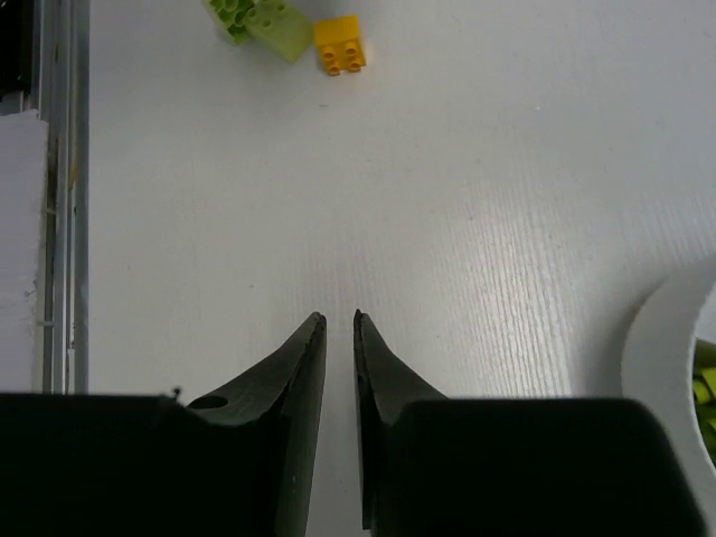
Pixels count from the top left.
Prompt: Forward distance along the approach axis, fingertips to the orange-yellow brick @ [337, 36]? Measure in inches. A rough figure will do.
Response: Approximately 9 inches

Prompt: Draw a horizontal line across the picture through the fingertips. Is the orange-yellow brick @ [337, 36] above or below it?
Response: Above

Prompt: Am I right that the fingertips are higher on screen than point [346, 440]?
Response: Yes

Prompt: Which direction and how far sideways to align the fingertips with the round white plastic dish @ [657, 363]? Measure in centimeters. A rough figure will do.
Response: 14 centimeters to the right

